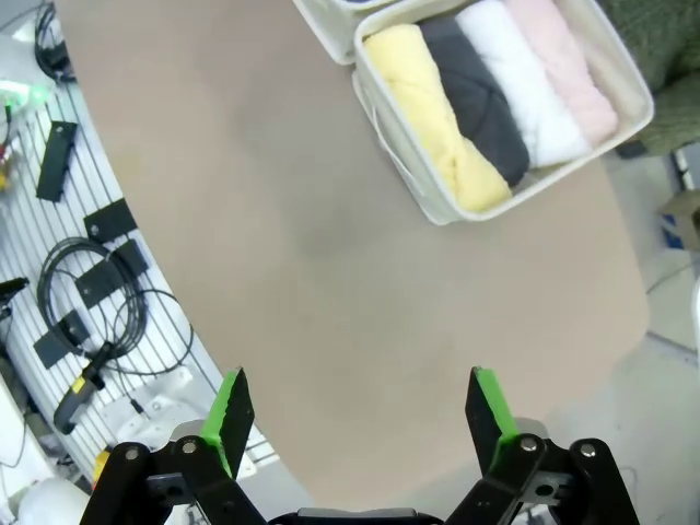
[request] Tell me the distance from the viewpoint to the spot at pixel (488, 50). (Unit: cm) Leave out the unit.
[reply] 37.1
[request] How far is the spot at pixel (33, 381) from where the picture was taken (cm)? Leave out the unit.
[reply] 61.4
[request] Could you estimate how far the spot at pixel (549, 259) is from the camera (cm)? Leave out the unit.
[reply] 48.3
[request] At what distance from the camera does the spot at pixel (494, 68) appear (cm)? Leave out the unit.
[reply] 37.6
